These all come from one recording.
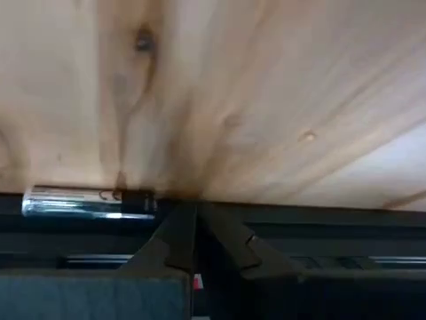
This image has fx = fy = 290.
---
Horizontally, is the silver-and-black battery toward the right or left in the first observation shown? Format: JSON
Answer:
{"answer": "left"}
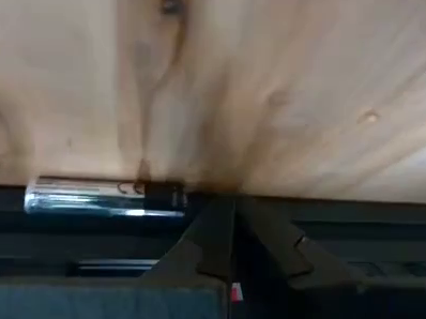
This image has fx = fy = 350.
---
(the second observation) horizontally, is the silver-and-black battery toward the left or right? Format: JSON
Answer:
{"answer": "left"}
